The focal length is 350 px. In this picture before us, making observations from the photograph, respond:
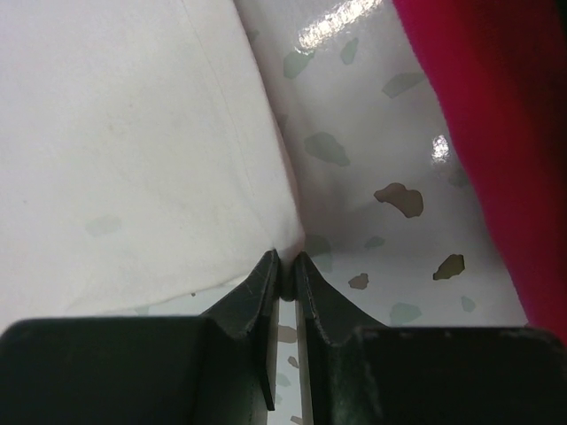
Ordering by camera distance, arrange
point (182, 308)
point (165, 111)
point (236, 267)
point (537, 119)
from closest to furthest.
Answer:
point (537, 119), point (165, 111), point (236, 267), point (182, 308)

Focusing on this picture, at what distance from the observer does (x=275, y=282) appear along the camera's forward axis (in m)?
0.125

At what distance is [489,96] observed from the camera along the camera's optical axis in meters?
0.075

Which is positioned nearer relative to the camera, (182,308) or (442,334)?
(442,334)

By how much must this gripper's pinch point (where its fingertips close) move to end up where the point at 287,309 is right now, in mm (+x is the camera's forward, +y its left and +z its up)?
(26, 0, -28)

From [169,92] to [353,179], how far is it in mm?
83

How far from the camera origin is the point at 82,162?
17.0 cm

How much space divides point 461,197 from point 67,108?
0.175 meters

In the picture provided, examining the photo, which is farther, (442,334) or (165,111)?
(165,111)

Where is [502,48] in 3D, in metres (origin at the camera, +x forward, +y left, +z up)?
(0.072, -0.044, 0.035)

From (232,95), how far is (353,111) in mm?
47

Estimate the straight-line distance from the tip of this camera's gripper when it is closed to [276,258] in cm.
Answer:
1.0

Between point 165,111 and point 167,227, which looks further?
point 167,227

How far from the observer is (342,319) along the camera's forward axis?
0.262 ft

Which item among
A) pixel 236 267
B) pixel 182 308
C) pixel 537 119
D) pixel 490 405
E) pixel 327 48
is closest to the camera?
pixel 490 405

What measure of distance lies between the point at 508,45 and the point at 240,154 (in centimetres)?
10.0

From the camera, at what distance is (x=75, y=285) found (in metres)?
0.211

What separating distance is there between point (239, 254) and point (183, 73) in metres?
0.082

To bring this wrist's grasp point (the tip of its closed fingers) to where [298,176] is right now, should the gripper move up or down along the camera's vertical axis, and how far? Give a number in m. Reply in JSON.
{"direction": "up", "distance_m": 0.035}

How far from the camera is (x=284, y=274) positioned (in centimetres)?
14.7

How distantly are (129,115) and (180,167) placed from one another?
0.031m

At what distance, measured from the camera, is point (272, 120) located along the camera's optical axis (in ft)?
0.445

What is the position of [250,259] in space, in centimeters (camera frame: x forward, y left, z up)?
(16.4, 1.9, -2.0)

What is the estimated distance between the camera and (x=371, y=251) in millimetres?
149

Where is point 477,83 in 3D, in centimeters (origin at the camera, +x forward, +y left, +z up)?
(7.5, -4.1, 2.9)

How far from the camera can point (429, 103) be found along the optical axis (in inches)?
4.71

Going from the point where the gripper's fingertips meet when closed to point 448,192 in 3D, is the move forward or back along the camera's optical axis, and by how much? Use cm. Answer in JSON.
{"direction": "back", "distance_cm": 1.9}
